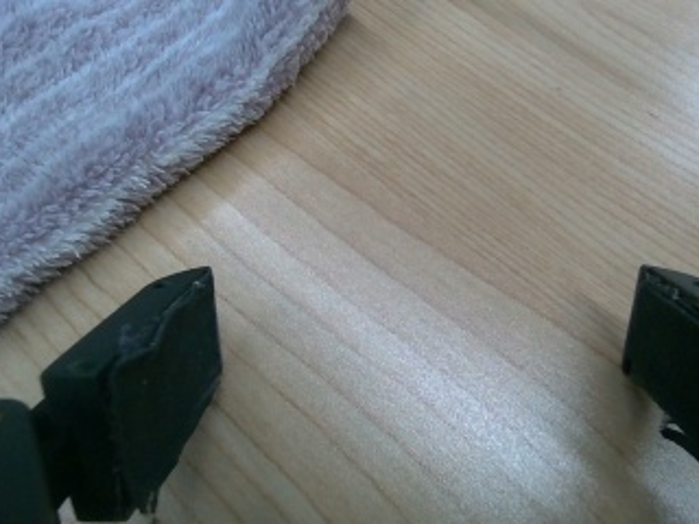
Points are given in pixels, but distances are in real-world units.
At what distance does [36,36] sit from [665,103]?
0.175m

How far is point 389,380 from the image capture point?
0.100 m

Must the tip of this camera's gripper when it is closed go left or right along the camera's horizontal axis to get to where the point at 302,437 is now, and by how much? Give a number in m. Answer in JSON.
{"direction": "left", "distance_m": 0.025}

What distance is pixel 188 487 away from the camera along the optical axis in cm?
9.4

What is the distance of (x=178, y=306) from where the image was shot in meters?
0.075

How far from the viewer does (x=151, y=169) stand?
0.117 m

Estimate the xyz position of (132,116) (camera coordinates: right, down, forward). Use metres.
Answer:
(-0.053, -0.036, 0.120)

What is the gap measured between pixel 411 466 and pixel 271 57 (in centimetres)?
10.1

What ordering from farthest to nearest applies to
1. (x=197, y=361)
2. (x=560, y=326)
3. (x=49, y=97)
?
(x=49, y=97) > (x=560, y=326) > (x=197, y=361)

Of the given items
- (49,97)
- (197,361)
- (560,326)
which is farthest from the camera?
(49,97)

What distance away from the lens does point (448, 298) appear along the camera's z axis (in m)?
0.107

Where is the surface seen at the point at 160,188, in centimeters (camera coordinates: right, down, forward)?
(-4.7, -1.8, 12.1)

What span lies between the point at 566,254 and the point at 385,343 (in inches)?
1.90

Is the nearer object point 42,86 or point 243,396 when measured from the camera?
point 243,396

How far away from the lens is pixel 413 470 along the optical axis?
0.092m

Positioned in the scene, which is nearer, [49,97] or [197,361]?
[197,361]

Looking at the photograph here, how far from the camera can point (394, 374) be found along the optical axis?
100 mm

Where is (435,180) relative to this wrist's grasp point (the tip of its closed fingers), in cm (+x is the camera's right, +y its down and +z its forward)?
(0.6, -2.7, 0.9)

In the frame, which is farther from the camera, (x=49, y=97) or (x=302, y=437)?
(x=49, y=97)

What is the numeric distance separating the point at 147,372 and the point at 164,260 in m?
0.054

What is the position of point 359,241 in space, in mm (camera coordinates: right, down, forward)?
(3, -5, 115)

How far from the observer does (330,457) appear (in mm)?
94

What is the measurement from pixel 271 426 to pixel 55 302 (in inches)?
2.32

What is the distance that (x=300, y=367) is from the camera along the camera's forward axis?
102mm

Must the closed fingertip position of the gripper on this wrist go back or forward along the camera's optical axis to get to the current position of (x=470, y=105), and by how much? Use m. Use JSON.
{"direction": "forward", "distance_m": 0.019}

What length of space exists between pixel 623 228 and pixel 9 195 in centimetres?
14.5

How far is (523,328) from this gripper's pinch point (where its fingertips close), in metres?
0.026
